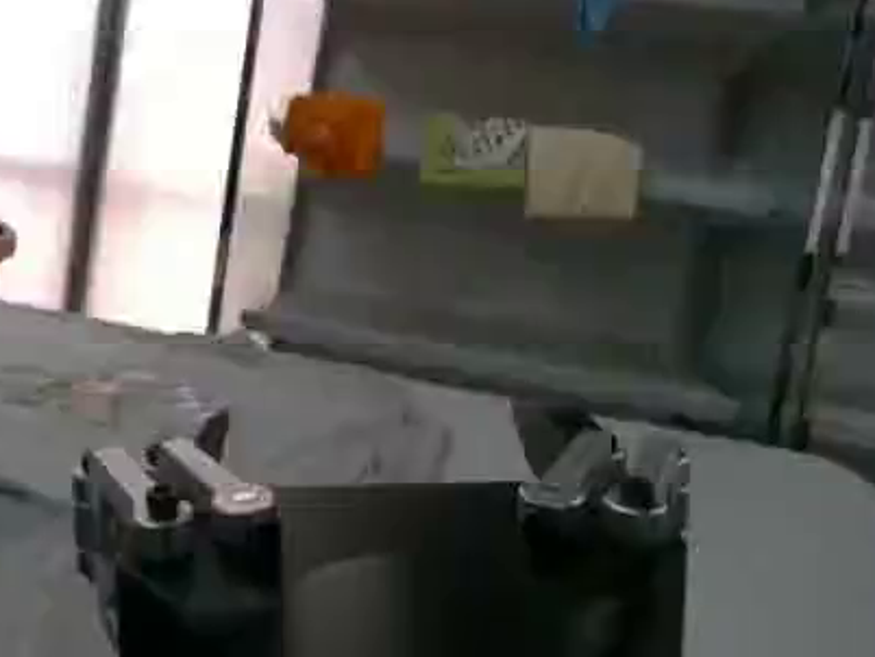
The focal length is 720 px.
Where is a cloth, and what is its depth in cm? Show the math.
Location: (584, 164)
Opposite edges: (527, 171), (638, 174)
Span in the image = √((638 - 527)² + (174 - 171)²) = 111 px
True span ≈ 19.0 cm
Distance from the camera = focal length · true span / span in the image = 720 · 19.0 / 111 = 123.2 cm
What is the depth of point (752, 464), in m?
0.677
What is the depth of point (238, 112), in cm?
124.7
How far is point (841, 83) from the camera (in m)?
1.083
